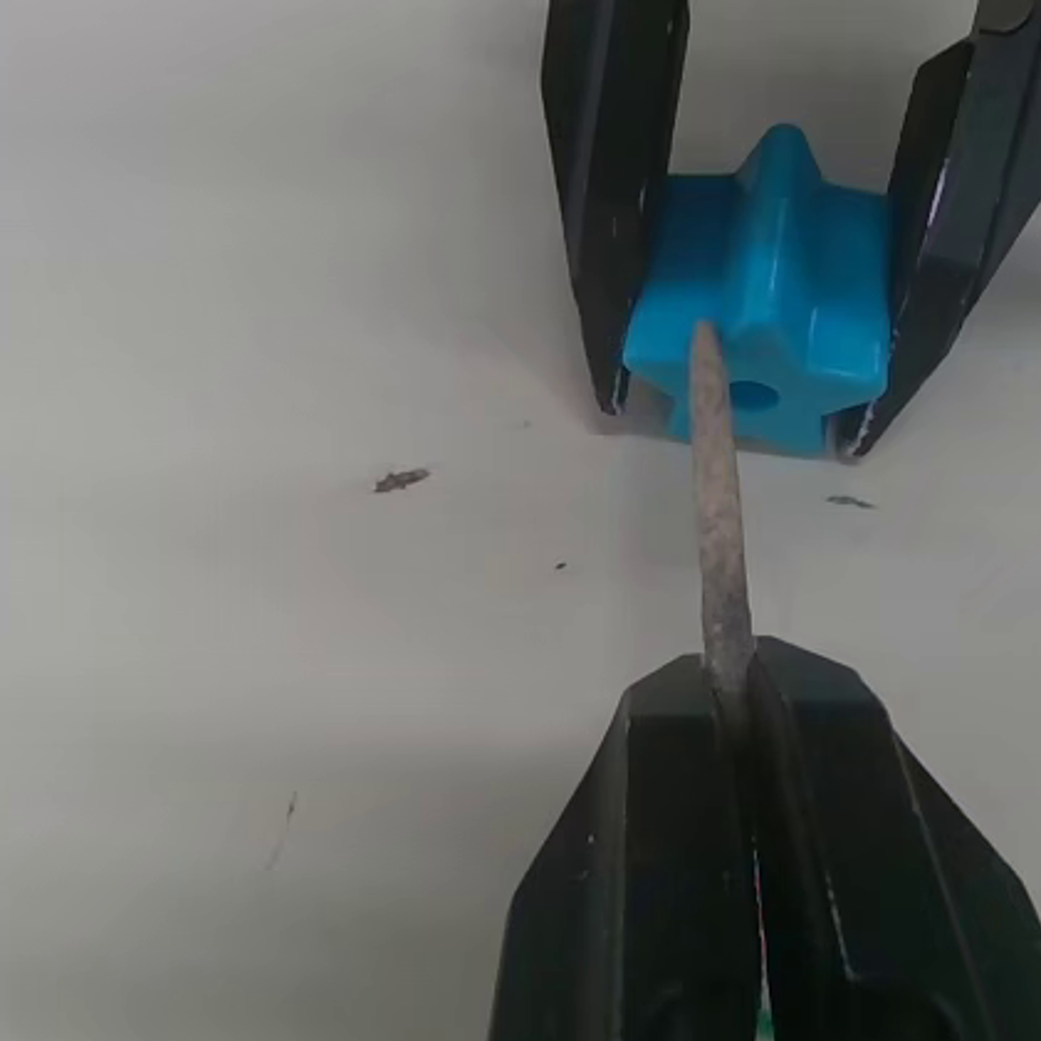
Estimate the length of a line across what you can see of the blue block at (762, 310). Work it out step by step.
Actual size ~ 4.0 cm
Edge pixels: (745, 437), (787, 126)
Size in pixels = sqrt((787 - 745)**2 + (437 - 126)**2) = 314 px
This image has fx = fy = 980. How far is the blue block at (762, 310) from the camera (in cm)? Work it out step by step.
Depth = focal length * actual size / size in pixels = 980 * 4.0 / 314 = 12.5 cm
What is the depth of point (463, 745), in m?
0.119
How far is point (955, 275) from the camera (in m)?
0.115
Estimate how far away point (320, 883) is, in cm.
11.3
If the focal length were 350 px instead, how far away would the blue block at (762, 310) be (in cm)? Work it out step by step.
Depth = focal length * actual size / size in pixels = 350 * 4.0 / 314 = 4.5 cm
